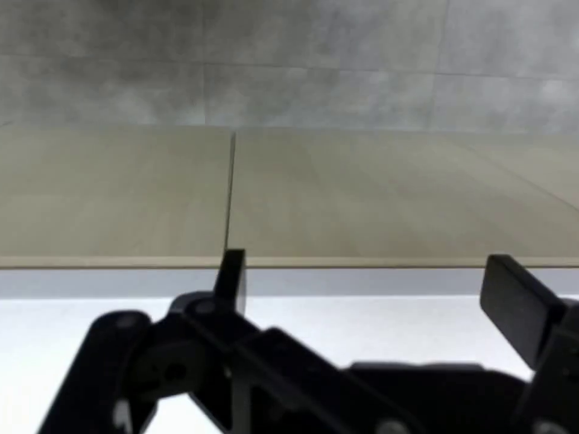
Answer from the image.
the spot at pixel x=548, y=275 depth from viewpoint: 45.6 cm
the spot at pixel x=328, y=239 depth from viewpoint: 49.6 cm
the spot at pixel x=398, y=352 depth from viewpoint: 41.4 cm
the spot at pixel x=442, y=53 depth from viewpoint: 117.5 cm
